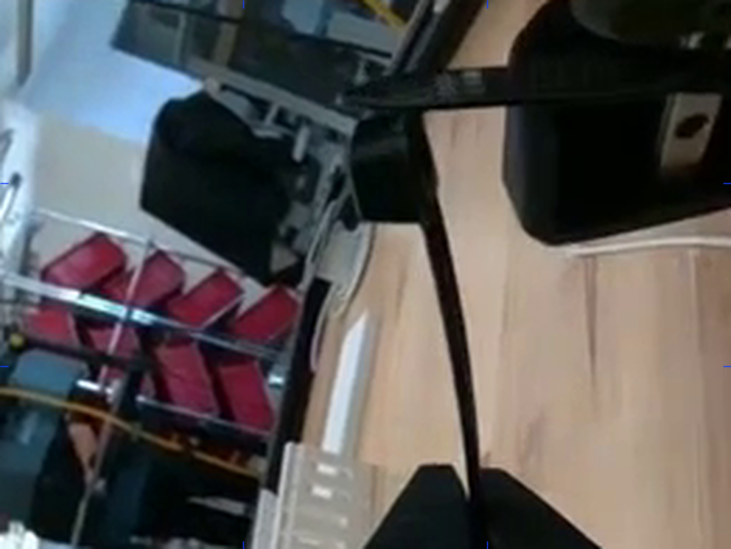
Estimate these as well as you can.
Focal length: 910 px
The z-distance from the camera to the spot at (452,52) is 0.59 metres.
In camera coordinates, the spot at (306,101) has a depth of 2.47 metres.
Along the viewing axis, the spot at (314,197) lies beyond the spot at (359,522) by 2.79 metres.
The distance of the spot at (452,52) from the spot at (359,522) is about 0.31 metres.
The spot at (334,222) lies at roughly 0.70 metres from the camera.
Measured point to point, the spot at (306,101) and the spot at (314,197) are 0.79 metres apart.
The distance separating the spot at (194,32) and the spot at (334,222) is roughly 1.92 metres.
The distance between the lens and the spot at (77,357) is 2.93 metres.
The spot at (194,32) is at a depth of 2.48 metres.
